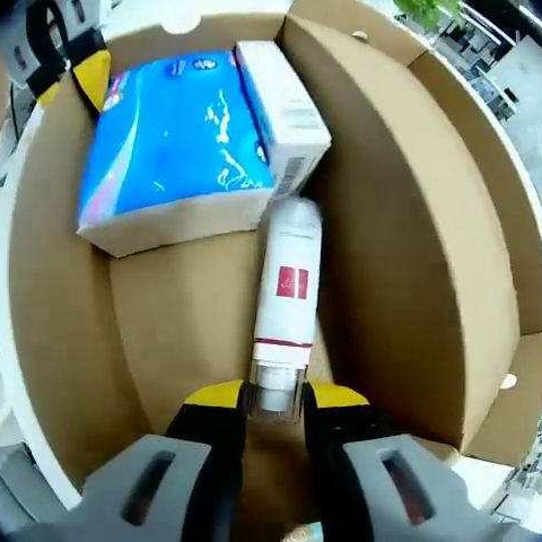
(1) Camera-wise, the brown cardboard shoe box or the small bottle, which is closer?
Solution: brown cardboard shoe box
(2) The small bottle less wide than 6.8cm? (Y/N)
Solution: Y
